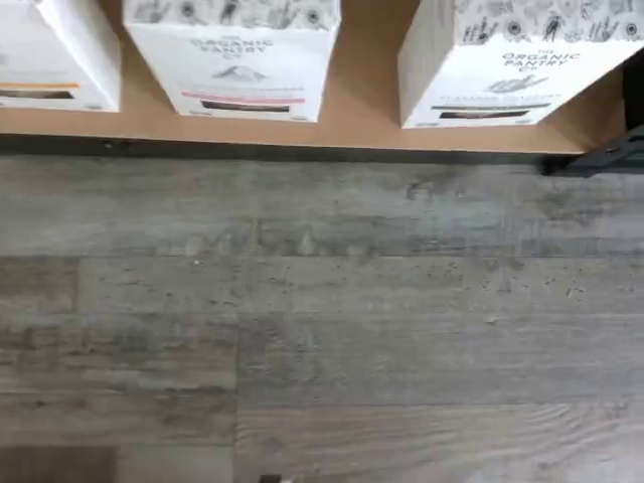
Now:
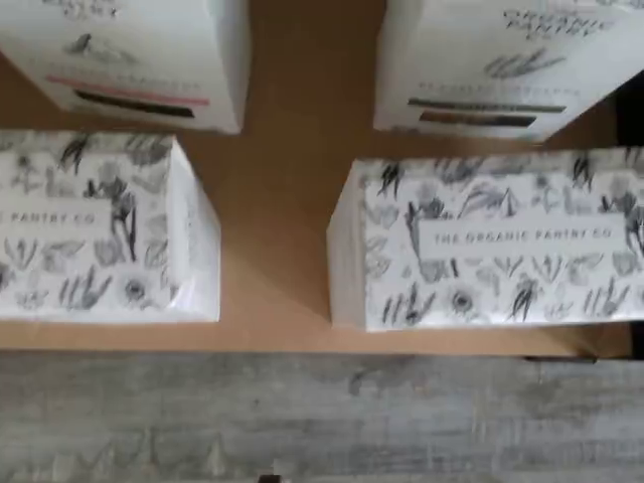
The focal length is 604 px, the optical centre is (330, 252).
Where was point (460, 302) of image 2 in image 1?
[513, 27]
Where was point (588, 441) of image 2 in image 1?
[591, 237]
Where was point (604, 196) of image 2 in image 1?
out of view
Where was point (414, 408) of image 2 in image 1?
[456, 209]
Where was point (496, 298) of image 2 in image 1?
[536, 25]
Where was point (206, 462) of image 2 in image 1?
[300, 244]
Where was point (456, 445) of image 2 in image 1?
[488, 237]
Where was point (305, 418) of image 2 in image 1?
[373, 215]
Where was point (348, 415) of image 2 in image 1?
[406, 214]
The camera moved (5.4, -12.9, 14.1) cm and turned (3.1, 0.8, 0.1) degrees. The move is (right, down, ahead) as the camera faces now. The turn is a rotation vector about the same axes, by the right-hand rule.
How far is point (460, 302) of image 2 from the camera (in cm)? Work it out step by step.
Match in image 1: (513, 27)
Lens distortion: small
Corrected for the turn = (513, 27) rotated by (-3.1, -0.8, -0.1) degrees = (500, 64)
Parallax in y = 64 − 302 = -238 px
Pixels from centre = 64 − 252 = -188 px
Depth = (focal length × move down − pixels from centre × move ahead) / parallax = (604 × (-12.9) − (-188) × 14.1) / (-238) = (-7791.6 − (-2650.8)) / (-238) = -5140.8 / (-238) = 21.6 cm
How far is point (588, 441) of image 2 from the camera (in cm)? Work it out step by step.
Match in image 1: (591, 237)
Lens distortion: small
Corrected for the turn = (591, 237) rotated by (-3.1, -0.8, -0.1) degrees = (581, 269)
Parallax in y = 269 − 441 = -172 px
Pixels from centre = 269 − 252 = 17 px
Depth = (focal length × move down − pixels from centre × move ahead) / parallax = (604 × (-12.9) − 17 × 14.1) / (-172) = (-7791.6 − 239.7) / (-172) = -8031.3 / (-172) = 46.7 cm
